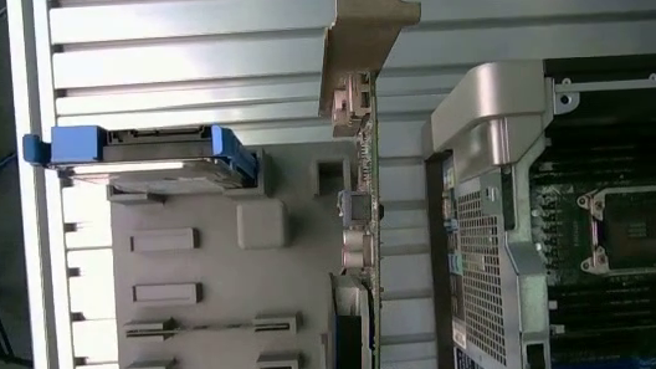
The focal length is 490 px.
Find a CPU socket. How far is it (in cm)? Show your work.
Location: (635, 220)
Edge pixels: (631, 186), (636, 272)
Size in pixels = sqrt((636 - 631)^2 + (272 - 186)^2) = 86 px
Actual size ≈ 7.4 cm
Distance from the camera = focal length * actual size / size in pixels = 490 * 7.4 / 86 = 42.2 cm
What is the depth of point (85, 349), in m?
0.435
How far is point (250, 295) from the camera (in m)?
0.429
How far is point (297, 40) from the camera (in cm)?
43.4
